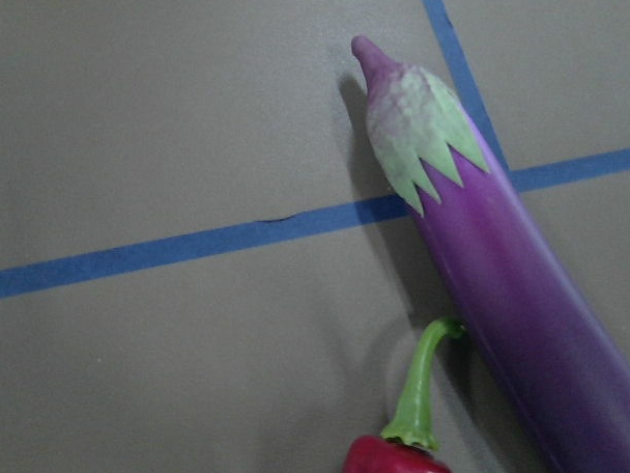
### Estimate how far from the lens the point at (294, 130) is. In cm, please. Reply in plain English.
Depth: 20.2 cm.

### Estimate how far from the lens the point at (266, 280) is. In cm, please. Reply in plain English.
Depth: 18.4 cm.

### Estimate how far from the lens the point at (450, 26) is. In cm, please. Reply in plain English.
Depth: 22.7 cm.

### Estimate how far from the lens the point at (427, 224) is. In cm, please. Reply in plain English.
Depth: 17.5 cm.

